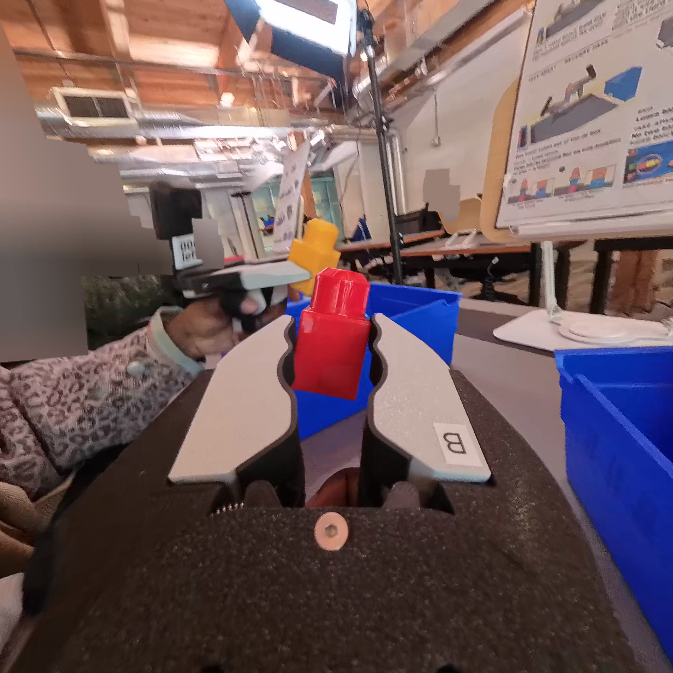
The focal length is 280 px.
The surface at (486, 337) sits 0.475 m from the camera.
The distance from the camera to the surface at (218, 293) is 0.271 m.
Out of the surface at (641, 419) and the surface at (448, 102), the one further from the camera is the surface at (448, 102).
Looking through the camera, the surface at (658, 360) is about 0.181 m away.
